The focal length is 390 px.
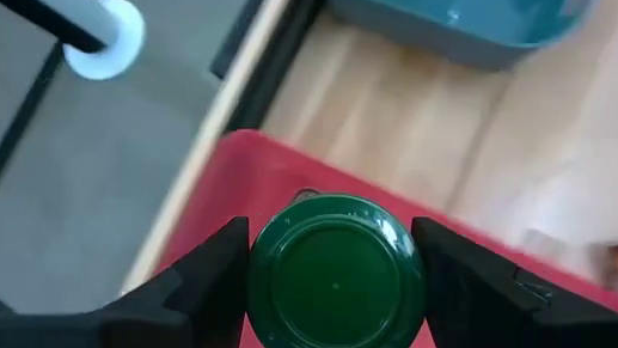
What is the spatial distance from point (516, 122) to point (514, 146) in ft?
0.052

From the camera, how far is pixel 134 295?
0.064 metres

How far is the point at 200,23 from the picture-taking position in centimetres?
114.0

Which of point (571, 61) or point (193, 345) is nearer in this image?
point (193, 345)

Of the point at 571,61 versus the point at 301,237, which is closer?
the point at 301,237

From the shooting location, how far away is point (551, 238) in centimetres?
24.0

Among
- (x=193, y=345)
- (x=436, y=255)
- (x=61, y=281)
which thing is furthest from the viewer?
(x=61, y=281)

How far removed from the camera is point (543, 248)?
0.240 metres

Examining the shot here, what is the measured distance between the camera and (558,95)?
25.0 cm

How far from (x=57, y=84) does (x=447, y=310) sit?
1.419 meters

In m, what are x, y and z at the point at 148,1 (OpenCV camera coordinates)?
(-0.495, -0.531, 1.163)

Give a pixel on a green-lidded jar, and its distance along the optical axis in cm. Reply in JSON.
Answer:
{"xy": [335, 286], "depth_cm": 9.0}

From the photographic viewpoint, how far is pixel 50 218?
115.0 cm

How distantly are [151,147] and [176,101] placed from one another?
0.514 ft

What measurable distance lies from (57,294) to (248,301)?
130.6cm

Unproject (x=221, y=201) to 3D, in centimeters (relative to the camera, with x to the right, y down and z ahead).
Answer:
(-5.2, 1.6, 23.1)

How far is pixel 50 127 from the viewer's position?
1.179 metres

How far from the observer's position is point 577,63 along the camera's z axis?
9.87 inches
